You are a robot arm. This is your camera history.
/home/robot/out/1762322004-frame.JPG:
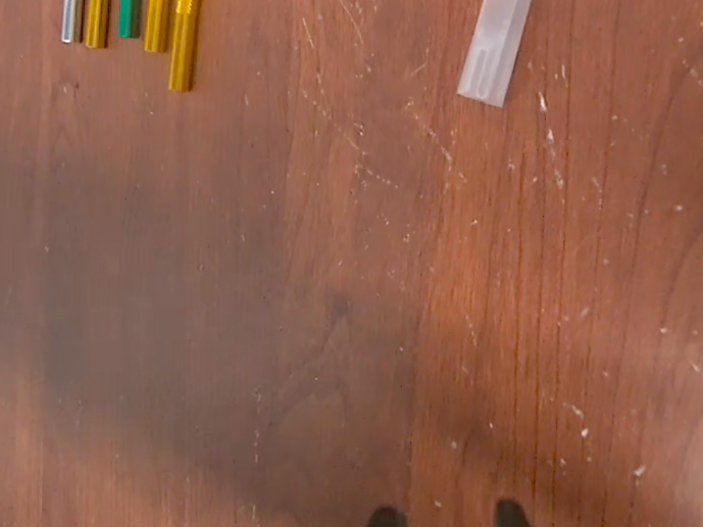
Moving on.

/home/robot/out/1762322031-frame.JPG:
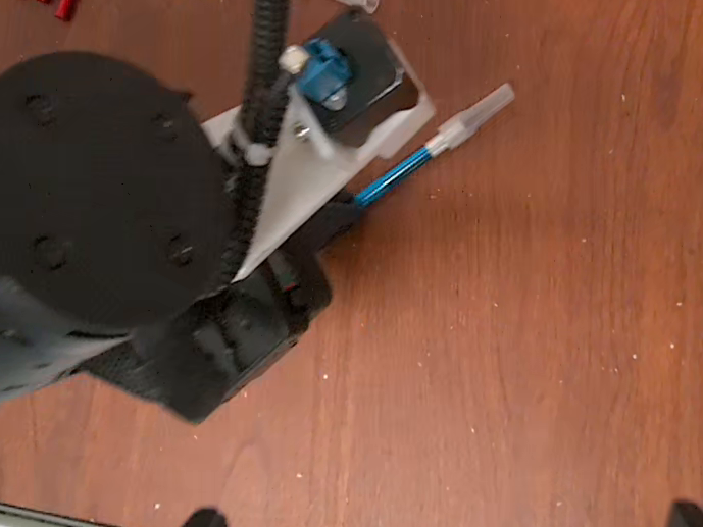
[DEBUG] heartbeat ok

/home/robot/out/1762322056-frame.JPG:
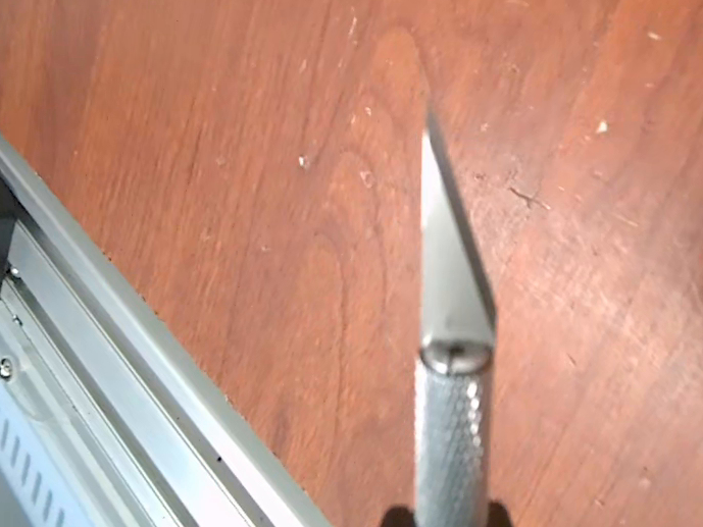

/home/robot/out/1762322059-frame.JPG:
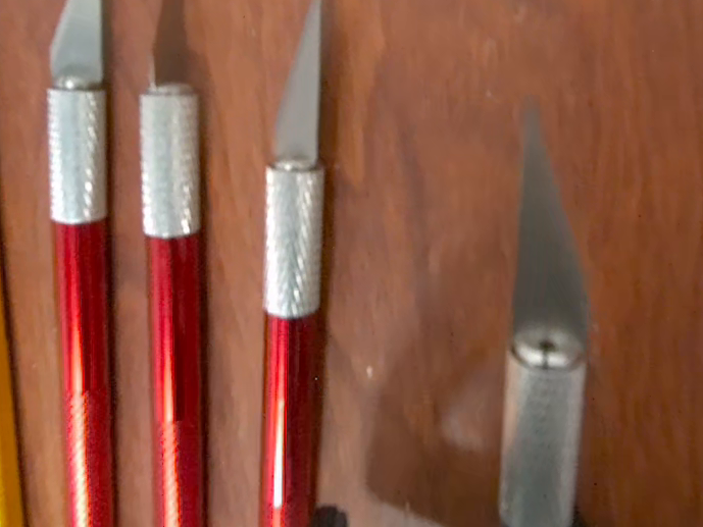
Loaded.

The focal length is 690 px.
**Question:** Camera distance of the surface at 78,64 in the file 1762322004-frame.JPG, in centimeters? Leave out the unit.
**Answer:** 33

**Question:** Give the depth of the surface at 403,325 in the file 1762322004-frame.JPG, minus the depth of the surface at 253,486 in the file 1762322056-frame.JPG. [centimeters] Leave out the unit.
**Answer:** -4

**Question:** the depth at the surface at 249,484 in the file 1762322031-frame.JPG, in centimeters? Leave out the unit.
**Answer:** 36

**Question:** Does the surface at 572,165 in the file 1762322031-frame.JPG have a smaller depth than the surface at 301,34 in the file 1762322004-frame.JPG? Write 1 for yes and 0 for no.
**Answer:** 0

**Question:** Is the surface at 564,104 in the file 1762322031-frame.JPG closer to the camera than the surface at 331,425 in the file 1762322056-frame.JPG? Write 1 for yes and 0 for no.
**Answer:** 0

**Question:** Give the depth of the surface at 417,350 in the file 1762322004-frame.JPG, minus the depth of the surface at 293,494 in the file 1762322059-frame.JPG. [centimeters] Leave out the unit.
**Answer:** 9

